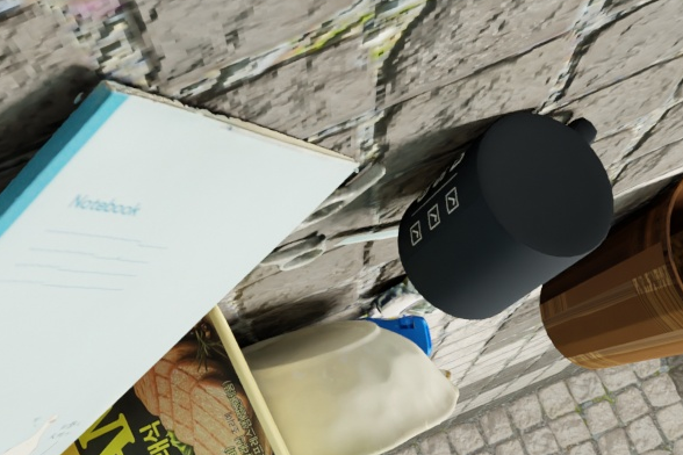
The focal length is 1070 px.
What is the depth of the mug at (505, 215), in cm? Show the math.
Opposite edges: (401, 263), (595, 131)
Real size ≈ 11.2 cm
Size in pixels = √((595 − 401)² + (263 − 131)²) = 235 px
Distance from the camera = focal length × real size ÷ size in pixels = 1070 × 11.2 ÷ 235 = 51.0 cm
